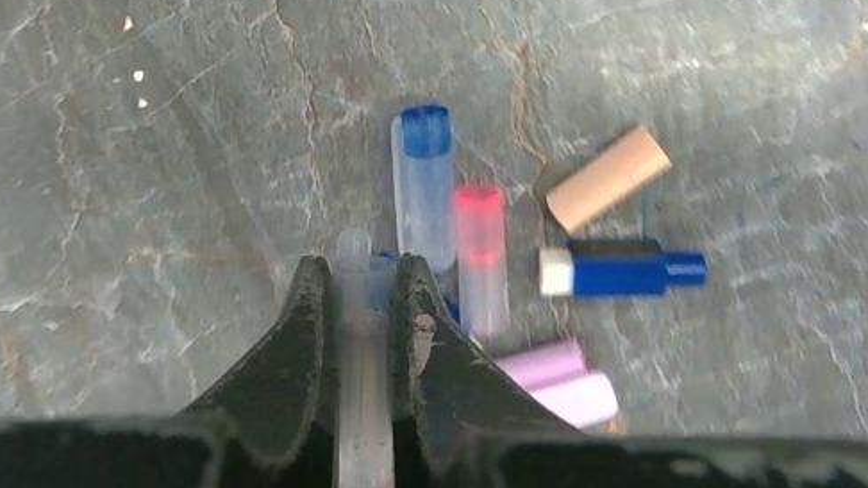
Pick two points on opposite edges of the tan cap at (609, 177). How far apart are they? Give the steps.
Real span ≈ 3.1 cm
Edges: (553, 216), (658, 144)
Apparent span = √((658 − 553)² + (216 − 144)²) = 127 px
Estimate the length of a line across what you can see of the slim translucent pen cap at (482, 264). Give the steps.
Real span ≈ 4.1 cm
Edges: (478, 183), (486, 336)
Apparent span = √((486 − 478)² + (336 − 183)²) = 153 px
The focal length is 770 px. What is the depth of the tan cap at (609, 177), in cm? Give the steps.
Depth = focal length × real span ÷ apparent span = 770 × 3.1 ÷ 127 = 18.8 cm
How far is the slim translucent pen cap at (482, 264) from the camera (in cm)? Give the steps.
Depth = focal length × real span ÷ apparent span = 770 × 4.1 ÷ 153 = 20.6 cm
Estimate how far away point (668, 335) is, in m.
0.212
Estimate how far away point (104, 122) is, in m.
0.208
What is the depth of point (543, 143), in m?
0.197
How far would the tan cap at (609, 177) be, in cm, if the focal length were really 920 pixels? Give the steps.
Depth = focal length × real span ÷ apparent span = 920 × 3.1 ÷ 127 = 22.5 cm
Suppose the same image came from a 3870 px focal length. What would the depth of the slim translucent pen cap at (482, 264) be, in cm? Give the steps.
Depth = focal length × real span ÷ apparent span = 3870 × 4.1 ÷ 153 = 103.7 cm
